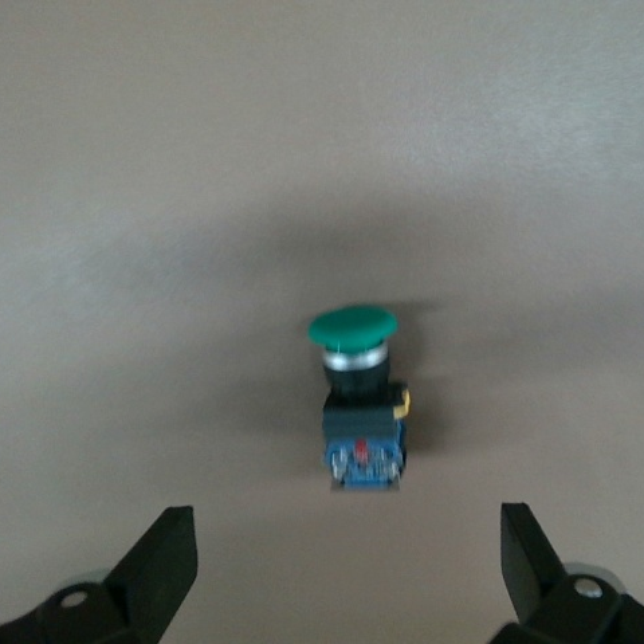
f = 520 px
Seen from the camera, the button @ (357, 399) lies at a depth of 23.7 cm.
